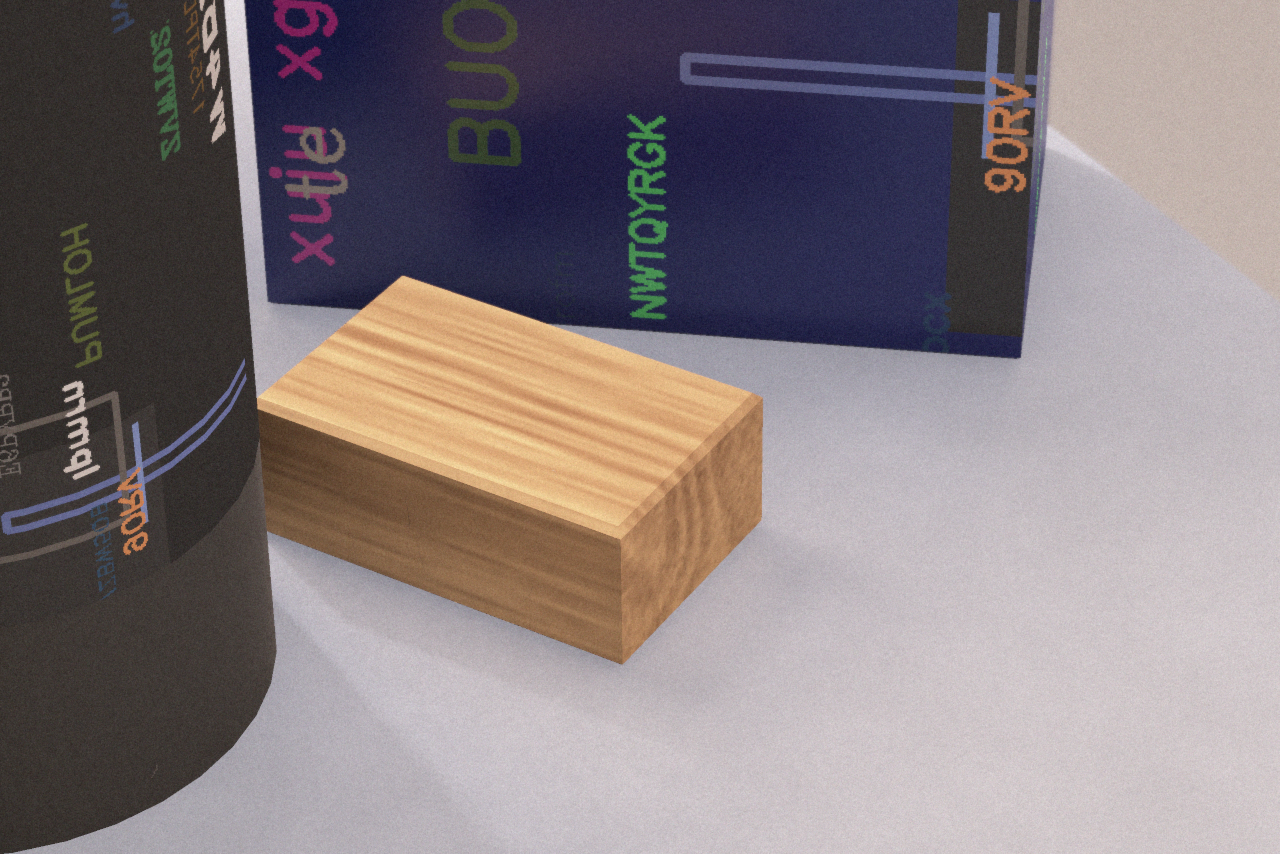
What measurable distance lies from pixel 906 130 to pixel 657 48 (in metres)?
0.042

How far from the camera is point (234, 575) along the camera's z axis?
55.4 centimetres

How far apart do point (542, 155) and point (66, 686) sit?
14.4cm

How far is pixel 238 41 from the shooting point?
2.414 ft

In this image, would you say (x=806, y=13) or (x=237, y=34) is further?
(x=237, y=34)

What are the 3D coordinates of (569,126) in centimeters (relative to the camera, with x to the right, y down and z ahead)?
(-1.2, -4.9, 63.2)

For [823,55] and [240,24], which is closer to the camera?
[823,55]

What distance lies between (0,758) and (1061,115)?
6.540 feet

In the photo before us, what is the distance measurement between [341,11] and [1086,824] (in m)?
0.183

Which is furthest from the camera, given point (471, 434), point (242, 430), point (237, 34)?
point (237, 34)

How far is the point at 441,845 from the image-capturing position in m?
0.548

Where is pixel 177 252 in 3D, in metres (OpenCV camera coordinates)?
(-0.062, -0.023, 0.514)

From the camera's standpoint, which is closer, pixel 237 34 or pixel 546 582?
pixel 546 582

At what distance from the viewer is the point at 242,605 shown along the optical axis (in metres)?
0.559

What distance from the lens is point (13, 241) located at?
49.3cm

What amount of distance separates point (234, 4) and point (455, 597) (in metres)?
0.196

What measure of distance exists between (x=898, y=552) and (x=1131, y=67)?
196.6 centimetres

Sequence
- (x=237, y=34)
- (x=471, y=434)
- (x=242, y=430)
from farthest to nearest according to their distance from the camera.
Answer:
(x=237, y=34) > (x=471, y=434) > (x=242, y=430)

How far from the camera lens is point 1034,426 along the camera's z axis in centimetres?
63.0

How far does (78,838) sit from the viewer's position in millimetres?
550

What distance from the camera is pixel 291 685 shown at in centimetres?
57.8

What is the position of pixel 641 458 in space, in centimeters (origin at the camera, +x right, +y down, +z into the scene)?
(0.0, 0.5, 58.0)

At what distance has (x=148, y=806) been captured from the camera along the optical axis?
1.821 feet
